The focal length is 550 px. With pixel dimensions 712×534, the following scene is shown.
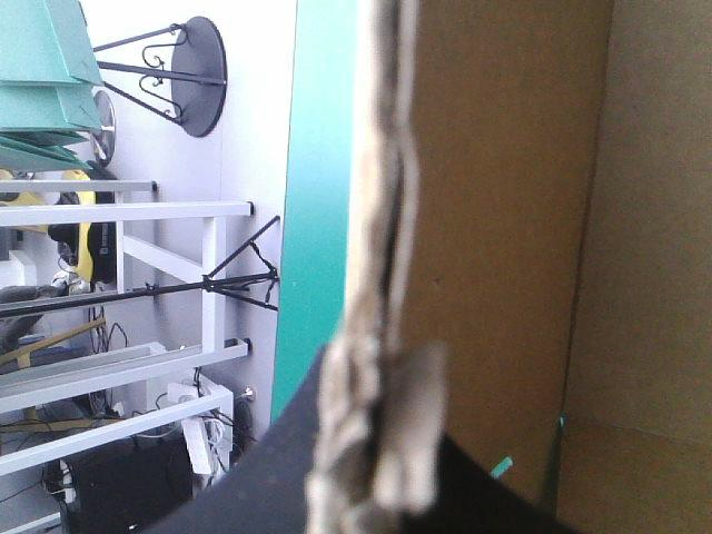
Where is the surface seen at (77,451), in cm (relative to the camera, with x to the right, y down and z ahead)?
(-88.1, 68.1, 178.5)

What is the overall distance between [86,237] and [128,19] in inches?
49.27

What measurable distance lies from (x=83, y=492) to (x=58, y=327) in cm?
180.2

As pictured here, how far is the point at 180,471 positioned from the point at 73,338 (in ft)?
5.511

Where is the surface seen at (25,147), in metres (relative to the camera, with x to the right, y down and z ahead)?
(-1.045, -0.295, 1.779)

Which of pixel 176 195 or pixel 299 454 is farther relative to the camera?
pixel 176 195

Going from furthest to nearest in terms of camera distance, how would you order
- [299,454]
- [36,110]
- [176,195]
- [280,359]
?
1. [176,195]
2. [36,110]
3. [280,359]
4. [299,454]

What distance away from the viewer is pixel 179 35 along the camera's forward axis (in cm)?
244.5

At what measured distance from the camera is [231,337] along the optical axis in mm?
2288

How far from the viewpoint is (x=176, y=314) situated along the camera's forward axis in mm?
2736

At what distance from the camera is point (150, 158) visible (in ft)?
9.287

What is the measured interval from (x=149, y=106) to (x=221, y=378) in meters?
1.253

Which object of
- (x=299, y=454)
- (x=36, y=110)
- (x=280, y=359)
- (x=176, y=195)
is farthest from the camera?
(x=176, y=195)

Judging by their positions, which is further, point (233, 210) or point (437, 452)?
point (233, 210)

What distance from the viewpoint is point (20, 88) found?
5.524 ft

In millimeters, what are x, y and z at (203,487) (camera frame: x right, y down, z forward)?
(-592, 990, 2209)

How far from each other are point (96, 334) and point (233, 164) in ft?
6.395

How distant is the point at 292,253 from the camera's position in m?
0.528

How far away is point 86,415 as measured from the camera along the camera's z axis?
130.99 inches

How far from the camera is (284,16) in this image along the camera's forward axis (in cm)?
187.8

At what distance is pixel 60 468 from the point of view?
1.966m

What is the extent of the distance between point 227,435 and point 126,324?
1452 mm

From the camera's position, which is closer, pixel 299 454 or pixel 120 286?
pixel 299 454
